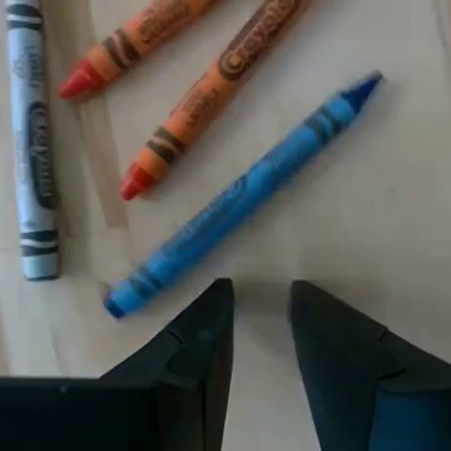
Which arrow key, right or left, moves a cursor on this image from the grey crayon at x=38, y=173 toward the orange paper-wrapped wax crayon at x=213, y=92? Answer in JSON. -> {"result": "right"}
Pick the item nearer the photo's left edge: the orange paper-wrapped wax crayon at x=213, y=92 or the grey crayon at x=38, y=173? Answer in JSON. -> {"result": "the grey crayon"}
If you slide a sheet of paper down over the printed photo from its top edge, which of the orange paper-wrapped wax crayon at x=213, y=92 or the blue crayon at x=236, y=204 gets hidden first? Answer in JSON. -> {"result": "the orange paper-wrapped wax crayon"}
